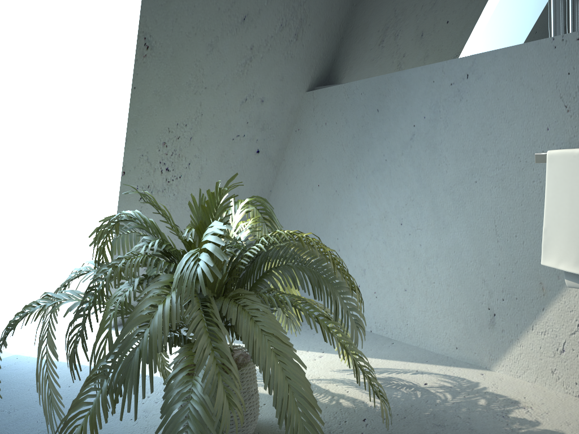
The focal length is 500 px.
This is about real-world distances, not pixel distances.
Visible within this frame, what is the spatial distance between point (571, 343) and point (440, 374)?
1.64 ft

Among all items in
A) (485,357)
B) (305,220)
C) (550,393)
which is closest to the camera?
(550,393)

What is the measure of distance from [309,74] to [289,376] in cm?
169

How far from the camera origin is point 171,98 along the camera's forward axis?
85.5 inches

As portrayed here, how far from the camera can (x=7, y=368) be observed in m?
2.49

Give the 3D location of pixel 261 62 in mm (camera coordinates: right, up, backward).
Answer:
(-130, 716, -2323)

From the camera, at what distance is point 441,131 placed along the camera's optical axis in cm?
200

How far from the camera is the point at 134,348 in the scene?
4.10 feet

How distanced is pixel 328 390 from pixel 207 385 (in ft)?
3.00

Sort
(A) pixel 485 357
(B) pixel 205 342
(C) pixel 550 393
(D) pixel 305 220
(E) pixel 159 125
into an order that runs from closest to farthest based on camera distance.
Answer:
(B) pixel 205 342 < (C) pixel 550 393 < (A) pixel 485 357 < (E) pixel 159 125 < (D) pixel 305 220

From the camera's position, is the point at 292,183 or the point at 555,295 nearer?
the point at 555,295

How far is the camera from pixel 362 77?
8.02 feet

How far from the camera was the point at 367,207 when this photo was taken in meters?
2.39

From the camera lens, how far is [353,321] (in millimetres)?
1648

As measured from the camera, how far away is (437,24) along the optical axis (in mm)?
2076

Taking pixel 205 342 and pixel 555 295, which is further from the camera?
pixel 555 295

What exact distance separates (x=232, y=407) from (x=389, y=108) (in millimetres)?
1487

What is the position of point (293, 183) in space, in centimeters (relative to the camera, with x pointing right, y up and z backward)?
(2, 19, -282)

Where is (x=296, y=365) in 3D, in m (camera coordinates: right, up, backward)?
(0.02, -0.39, -1.32)

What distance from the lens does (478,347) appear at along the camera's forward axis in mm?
2030

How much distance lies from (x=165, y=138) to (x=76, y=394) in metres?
1.18

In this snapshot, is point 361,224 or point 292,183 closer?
point 361,224

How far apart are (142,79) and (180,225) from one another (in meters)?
0.92
